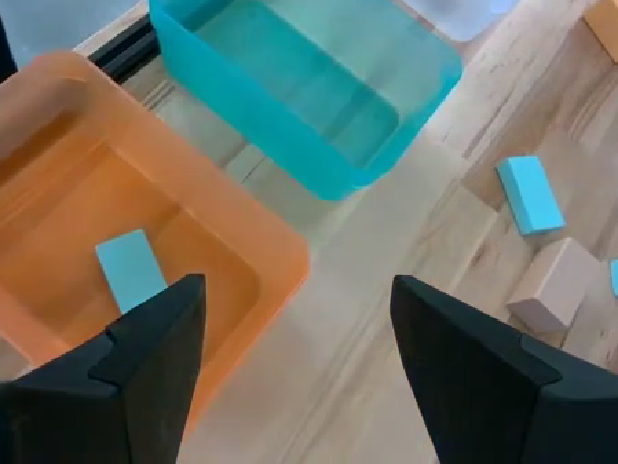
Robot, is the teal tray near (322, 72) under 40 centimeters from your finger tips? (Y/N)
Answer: Y.
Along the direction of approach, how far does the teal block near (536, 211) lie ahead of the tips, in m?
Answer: ~0.221 meters.
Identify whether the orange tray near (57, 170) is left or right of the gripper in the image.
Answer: Left.
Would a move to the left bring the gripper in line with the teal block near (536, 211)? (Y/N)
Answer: N.
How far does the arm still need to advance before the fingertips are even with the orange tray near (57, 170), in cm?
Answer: ~18.3 centimeters.
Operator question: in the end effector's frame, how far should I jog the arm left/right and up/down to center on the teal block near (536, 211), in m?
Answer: Right 0.193 meters and down 0.052 meters.
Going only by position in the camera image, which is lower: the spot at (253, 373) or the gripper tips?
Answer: The spot at (253, 373).
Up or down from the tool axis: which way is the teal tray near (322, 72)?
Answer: Up.
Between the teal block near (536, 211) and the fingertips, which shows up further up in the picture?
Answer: The teal block near (536, 211).
